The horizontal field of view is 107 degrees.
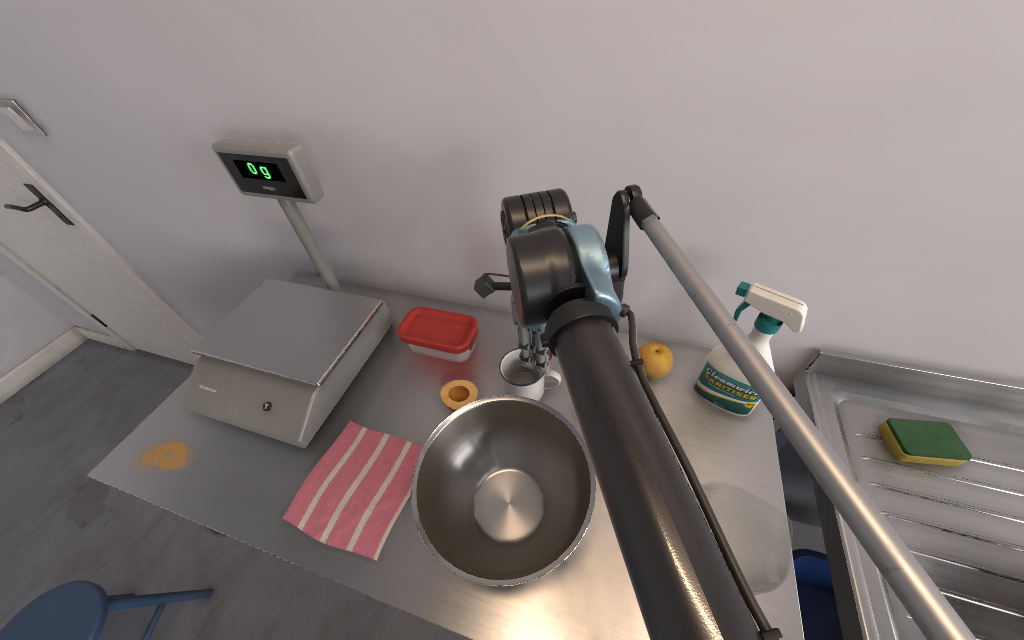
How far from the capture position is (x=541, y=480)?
2.114ft

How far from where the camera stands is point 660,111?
0.53m

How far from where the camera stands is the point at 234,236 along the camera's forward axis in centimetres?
106.4

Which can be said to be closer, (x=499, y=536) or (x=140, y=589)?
(x=499, y=536)

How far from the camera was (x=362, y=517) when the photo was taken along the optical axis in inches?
24.87

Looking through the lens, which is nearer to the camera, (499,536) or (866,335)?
(499,536)

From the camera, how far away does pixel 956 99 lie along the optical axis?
1.412ft

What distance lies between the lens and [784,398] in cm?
21.6

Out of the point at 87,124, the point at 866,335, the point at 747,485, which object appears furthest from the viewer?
the point at 87,124

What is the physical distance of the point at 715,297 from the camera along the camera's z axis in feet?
0.88

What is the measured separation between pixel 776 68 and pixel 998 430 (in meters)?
0.75

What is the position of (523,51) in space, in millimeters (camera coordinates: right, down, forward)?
(16, -371, 527)

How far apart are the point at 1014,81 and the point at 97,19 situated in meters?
1.36

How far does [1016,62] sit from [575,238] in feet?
1.65

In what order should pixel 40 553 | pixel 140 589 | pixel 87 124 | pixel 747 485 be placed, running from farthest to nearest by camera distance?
1. pixel 40 553
2. pixel 140 589
3. pixel 87 124
4. pixel 747 485

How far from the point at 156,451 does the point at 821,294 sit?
125.6cm

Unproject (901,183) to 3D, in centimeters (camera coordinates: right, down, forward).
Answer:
(51.3, -18.0, 50.3)

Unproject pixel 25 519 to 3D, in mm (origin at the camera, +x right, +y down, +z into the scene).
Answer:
(-2001, 821, 1570)

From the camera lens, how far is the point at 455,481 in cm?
62.9

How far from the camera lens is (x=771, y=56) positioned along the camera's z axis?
452 millimetres

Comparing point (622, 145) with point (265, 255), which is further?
point (265, 255)

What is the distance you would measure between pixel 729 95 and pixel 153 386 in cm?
270.3

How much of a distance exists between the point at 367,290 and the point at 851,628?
3.617 ft
